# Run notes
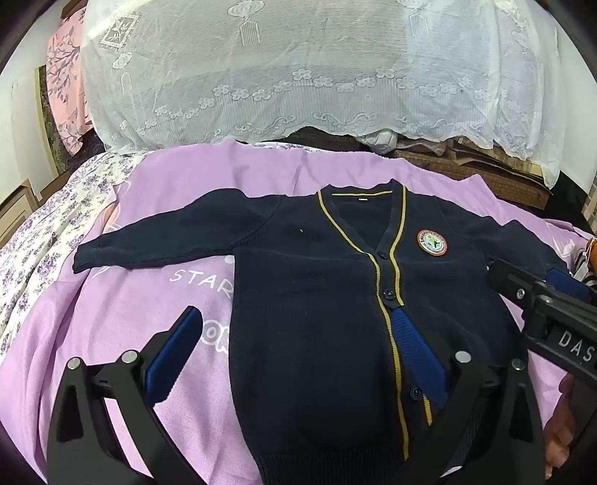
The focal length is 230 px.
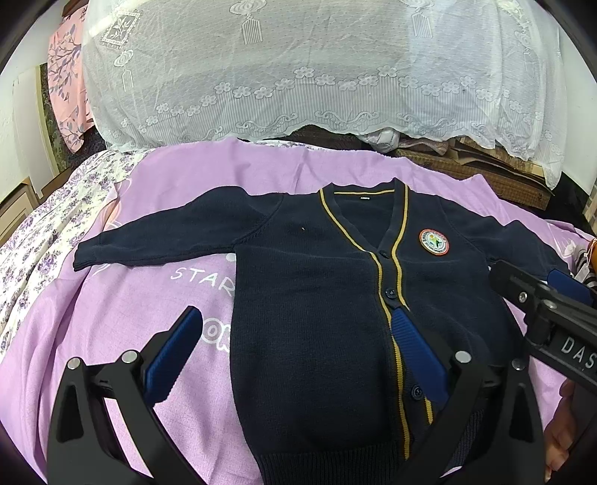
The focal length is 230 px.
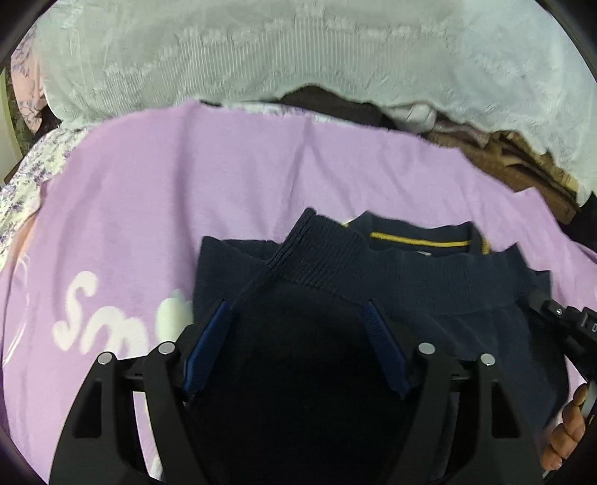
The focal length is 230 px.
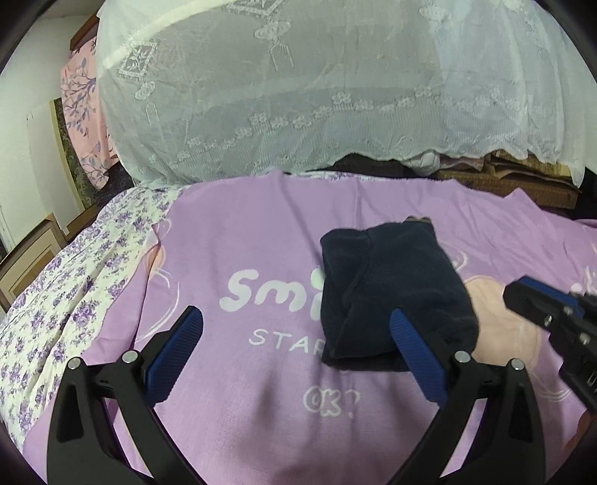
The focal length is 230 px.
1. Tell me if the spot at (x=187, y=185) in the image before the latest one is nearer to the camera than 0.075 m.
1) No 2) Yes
1) No
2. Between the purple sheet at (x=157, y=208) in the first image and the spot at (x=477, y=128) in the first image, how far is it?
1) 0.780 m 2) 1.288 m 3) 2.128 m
1) 0.780 m
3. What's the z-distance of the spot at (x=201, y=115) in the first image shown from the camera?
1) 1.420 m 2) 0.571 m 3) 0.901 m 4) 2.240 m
2) 0.571 m
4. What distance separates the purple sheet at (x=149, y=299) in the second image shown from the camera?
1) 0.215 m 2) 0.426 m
1) 0.215 m
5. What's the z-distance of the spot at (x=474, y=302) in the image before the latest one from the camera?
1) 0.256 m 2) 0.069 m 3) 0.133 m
3) 0.133 m
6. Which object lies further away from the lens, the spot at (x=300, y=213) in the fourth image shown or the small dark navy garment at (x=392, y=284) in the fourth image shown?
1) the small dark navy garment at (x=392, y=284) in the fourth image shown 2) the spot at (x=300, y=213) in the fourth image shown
2) the spot at (x=300, y=213) in the fourth image shown
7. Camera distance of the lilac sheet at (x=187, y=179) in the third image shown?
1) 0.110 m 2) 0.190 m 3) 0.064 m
2) 0.190 m
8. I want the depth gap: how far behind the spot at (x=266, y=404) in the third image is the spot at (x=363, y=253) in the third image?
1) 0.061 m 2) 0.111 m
1) 0.061 m
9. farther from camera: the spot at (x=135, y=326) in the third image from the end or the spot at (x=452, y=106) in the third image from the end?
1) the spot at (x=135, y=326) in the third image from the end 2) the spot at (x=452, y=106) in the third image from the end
2) the spot at (x=452, y=106) in the third image from the end
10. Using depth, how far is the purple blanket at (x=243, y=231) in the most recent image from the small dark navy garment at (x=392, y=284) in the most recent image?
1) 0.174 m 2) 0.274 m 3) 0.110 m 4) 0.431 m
2) 0.274 m
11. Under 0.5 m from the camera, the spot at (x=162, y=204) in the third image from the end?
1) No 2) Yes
2) Yes
